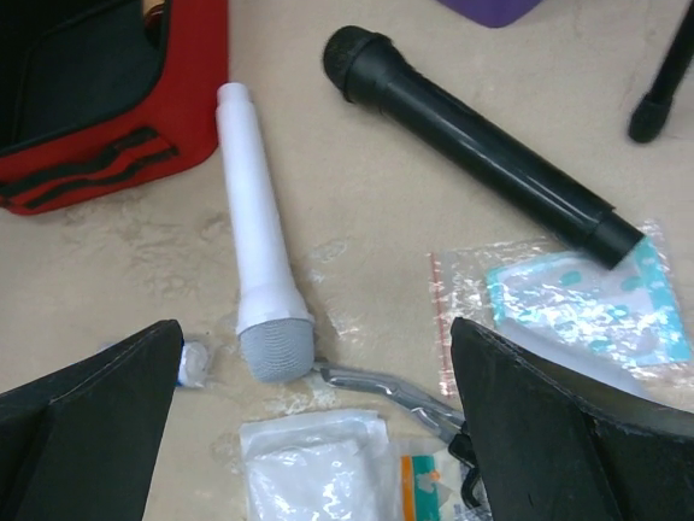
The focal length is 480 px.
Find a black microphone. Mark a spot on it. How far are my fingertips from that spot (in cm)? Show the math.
Where the fingertips would meet: pixel (313, 331), depth ≈ 14.9 cm
Black microphone: pixel (365, 68), depth ≈ 30.8 cm
Forward = object depth − fingertip depth = 30.8 − 14.9 = 15.9 cm
Right of the fingertips ≈ 3.2 cm
Down from the fingertips ≈ -15.2 cm
Total distance = √(forward² + right² + down²) = √(15.9² + 3.2² + (-15.2)²) = 22.2 cm
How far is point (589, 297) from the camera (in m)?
0.26
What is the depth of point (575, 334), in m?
0.26
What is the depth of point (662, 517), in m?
0.06
